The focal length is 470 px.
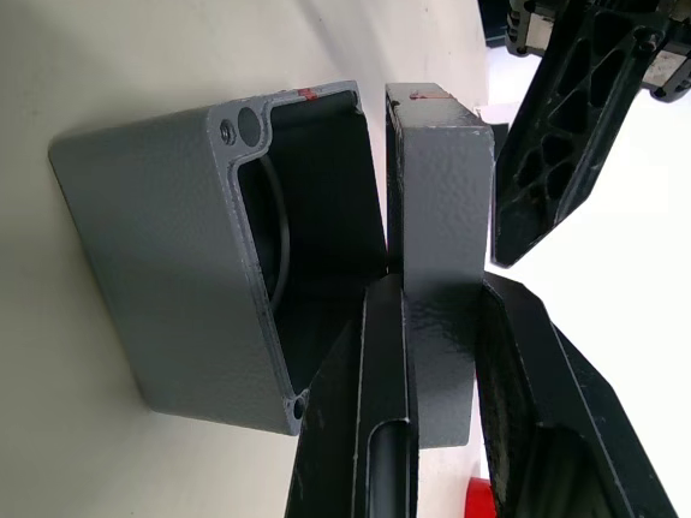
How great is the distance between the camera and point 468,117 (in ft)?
0.278

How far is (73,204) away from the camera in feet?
0.309

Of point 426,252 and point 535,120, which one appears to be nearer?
point 426,252

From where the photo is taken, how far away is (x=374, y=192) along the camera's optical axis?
15.1 centimetres

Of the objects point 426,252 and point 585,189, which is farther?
point 585,189

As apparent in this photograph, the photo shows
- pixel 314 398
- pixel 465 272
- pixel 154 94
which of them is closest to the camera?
pixel 314 398

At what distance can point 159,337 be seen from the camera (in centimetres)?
10.1

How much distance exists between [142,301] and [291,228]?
64mm

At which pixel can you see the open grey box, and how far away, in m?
(180, 298), 0.096 m

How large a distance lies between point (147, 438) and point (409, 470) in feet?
0.235

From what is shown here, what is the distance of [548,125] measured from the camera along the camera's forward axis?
128mm

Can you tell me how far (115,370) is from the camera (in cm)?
10.1

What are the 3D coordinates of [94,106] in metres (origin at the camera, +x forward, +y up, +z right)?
(0.097, 0.031, -0.051)

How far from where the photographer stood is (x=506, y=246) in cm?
13.7

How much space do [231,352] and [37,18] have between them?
7.2 cm

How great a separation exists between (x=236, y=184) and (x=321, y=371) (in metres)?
0.039

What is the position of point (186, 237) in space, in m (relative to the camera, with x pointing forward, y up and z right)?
(0.090, 0.004, -0.030)

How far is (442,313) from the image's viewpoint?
88 millimetres
